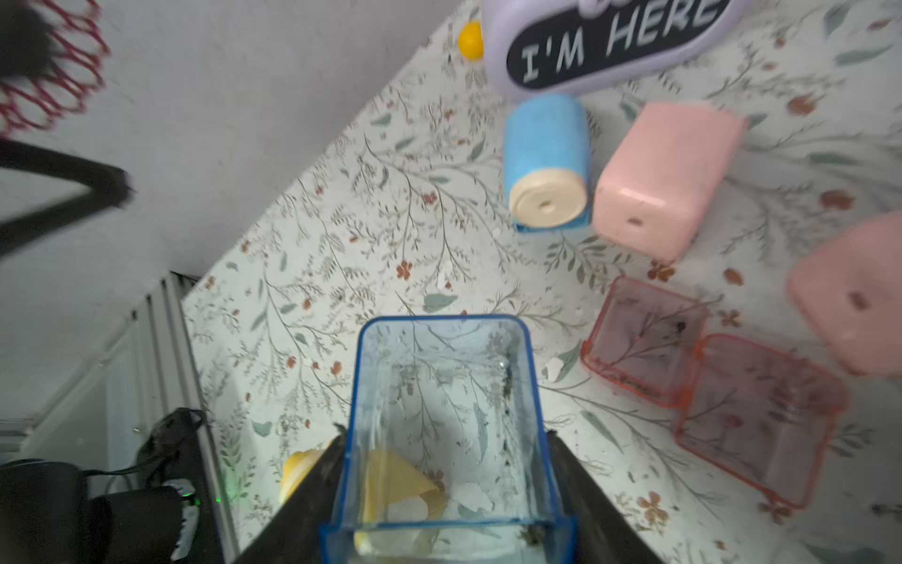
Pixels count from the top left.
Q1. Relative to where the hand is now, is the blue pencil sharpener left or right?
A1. To center on the blue pencil sharpener, the arm must translate right.

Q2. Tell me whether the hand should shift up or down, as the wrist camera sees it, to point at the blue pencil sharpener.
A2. For the jaws to point directly at the blue pencil sharpener, the camera frame direction is up.

